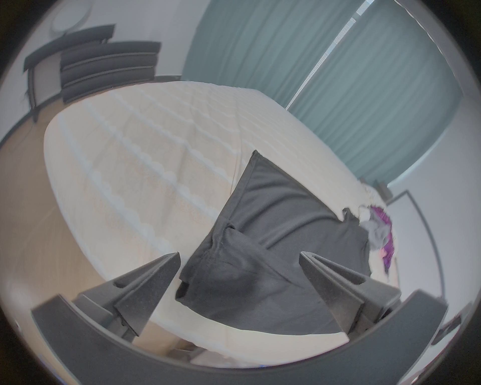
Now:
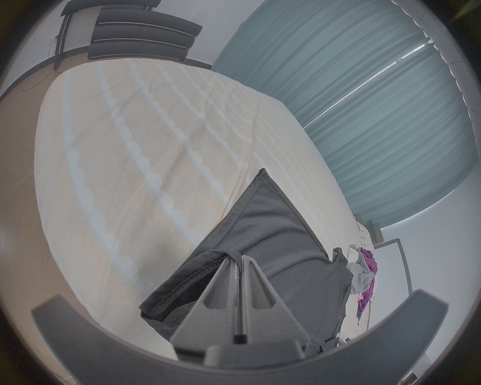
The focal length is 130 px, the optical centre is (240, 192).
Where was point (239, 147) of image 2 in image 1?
[229, 138]
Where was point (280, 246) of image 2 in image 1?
[287, 209]
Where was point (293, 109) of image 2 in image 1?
[271, 93]
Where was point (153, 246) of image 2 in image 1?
[181, 225]
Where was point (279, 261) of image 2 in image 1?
[290, 221]
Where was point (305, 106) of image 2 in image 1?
[281, 88]
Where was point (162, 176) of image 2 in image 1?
[175, 172]
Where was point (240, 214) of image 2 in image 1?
[245, 189]
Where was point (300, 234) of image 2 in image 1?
[303, 198]
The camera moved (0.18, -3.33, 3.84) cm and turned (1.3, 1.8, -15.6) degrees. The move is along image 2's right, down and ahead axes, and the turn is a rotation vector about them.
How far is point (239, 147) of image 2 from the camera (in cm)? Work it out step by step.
Match in image 1: (229, 138)
Lens distortion: small
Corrected for the turn = (229, 138) rotated by (-1.3, -1.8, 15.6) degrees = (239, 140)
Disparity in y = 140 − 147 = -7 px, too small to triangulate
Estimated depth ≈ 27.3 cm
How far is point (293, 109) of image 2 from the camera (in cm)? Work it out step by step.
Match in image 1: (271, 93)
Lens distortion: too large to triangulate
Estimated depth ≈ 126.2 cm
